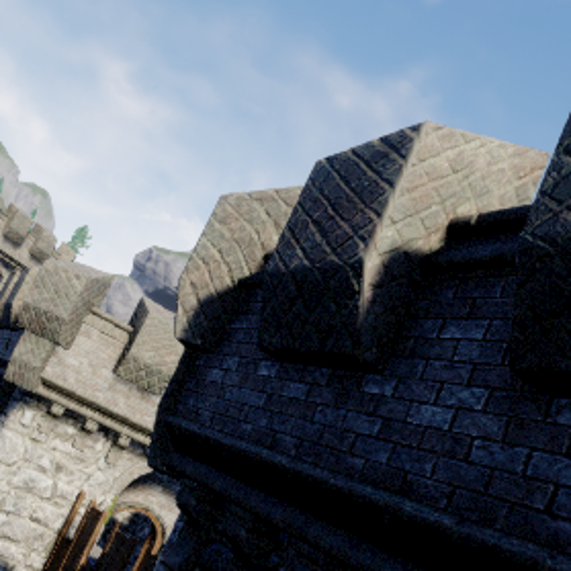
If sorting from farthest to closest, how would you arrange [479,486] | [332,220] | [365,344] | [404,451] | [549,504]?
[332,220] > [365,344] > [404,451] > [479,486] > [549,504]

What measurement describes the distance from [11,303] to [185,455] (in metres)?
12.5

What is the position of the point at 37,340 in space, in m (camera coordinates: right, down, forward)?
(-6.15, 1.39, 15.35)

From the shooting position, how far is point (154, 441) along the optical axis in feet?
22.7

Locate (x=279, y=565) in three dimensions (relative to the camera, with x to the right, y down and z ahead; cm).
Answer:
(-7, 229, 522)

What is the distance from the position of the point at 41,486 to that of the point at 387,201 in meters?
14.0

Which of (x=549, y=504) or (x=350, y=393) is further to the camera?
(x=350, y=393)

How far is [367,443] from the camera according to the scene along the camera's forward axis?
449 centimetres

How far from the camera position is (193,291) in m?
7.26

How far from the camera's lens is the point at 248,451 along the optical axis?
17.7ft

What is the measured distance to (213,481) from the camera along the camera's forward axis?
578 centimetres

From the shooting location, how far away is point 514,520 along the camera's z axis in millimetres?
3414

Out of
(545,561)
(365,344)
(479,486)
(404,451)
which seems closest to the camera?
(545,561)

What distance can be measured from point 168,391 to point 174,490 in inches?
486

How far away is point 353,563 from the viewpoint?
13.5ft

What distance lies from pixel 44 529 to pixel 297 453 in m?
13.2

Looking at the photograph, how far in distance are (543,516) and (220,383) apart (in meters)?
3.73

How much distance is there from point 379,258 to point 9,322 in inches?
590

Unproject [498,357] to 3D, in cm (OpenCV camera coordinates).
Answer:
(120, 44, 406)

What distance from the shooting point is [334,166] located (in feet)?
19.0

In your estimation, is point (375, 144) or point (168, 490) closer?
point (375, 144)

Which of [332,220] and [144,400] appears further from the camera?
[144,400]

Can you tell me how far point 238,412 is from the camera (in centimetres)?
596
